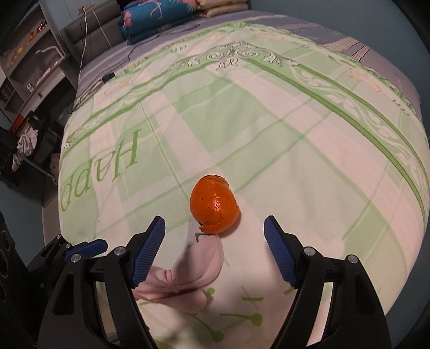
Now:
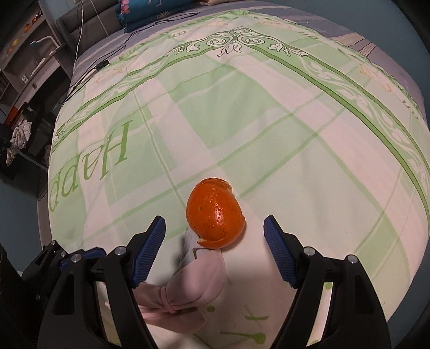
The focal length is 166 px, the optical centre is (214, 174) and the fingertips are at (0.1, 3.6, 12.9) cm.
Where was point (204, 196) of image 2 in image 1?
[204, 188]
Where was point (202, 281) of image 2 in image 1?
[203, 263]
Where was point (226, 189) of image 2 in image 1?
[223, 183]
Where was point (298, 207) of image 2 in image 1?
[287, 200]
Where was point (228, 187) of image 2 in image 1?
[224, 182]
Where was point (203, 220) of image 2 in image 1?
[204, 207]
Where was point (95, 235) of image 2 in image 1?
[107, 228]
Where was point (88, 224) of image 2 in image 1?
[100, 219]
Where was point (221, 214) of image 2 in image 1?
[218, 202]
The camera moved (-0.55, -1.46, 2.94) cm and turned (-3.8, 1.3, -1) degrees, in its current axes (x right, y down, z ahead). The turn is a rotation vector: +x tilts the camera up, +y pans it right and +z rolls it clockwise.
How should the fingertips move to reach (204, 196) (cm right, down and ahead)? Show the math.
In image 1: (204, 188)
Lens distortion: small
Corrected for the turn = (204, 188) rotated by (3.8, -1.3, 1) degrees = (200, 177)
Parallax in y = 177 - 196 = -19 px
Pixels from centre = 177 - 174 = 3 px
Depth = (focal length · move down - pixels from centre · move ahead) / parallax = (166 · (-1.46) - 3 · 2.94) / (-19) = (-242.36 - 8.82) / (-19) = -251.18 / (-19) = 13.2 cm
Right of the camera = (x - centre x) · depth / focal length = (204 - 214) · 13.2 / 166 = -0.8 cm
Down from the camera = (y - centre y) · depth / focal length = (196 - 174) · 13.2 / 166 = 1.7 cm
Offset = (right, down, depth) - fingertips = (-0.8, 1.7, 13.2) - (0.1, 3.6, 12.9) = (-0.9, -1.9, 0.3) cm
If I closed now, would that point be between the fingertips? maybe
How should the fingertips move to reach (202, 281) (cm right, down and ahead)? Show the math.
In image 1: (203, 263)
Lens distortion: too large to triangulate
Estimated depth ≈ 11.5 cm
Right of the camera ≈ -1.0 cm
Down from the camera ≈ 8.8 cm
Offset = (right, down, depth) - fingertips = (-1.0, 8.8, 11.5) - (0.1, 3.6, 12.9) = (-1.1, 5.2, -1.4) cm
If I closed now, would that point be between the fingertips? no
